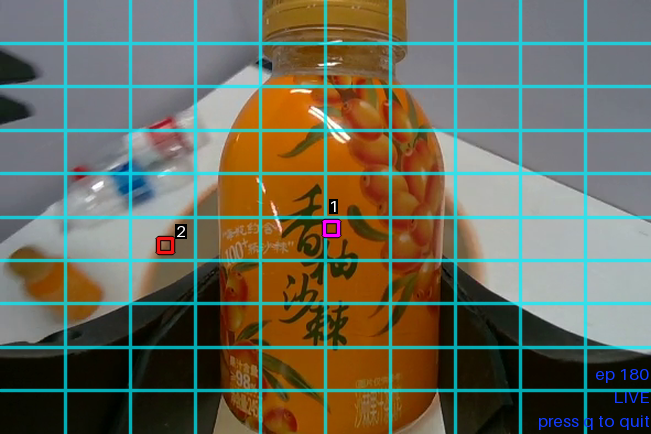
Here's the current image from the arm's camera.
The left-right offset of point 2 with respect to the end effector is 0.139 m left.
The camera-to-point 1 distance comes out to 0.097 m.
